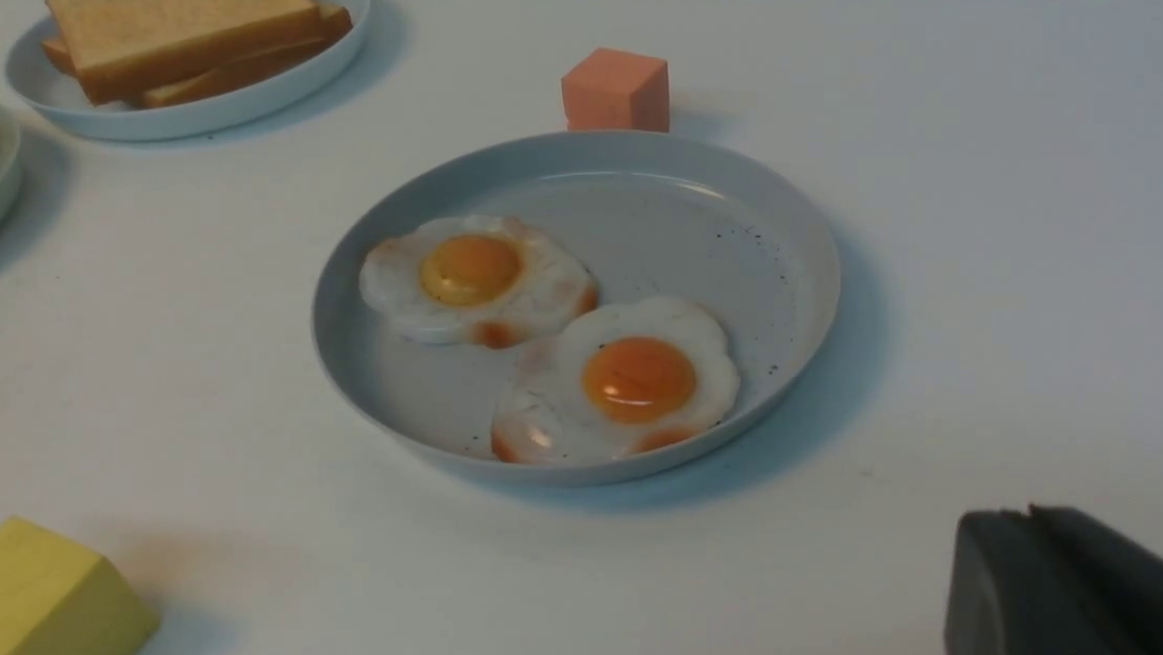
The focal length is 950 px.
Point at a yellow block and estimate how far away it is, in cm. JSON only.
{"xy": [38, 614], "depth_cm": 23.2}
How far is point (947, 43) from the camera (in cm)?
47.9
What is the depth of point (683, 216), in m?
0.382
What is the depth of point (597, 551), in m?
0.274
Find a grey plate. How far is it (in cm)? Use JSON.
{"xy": [789, 229], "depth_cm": 36.3}
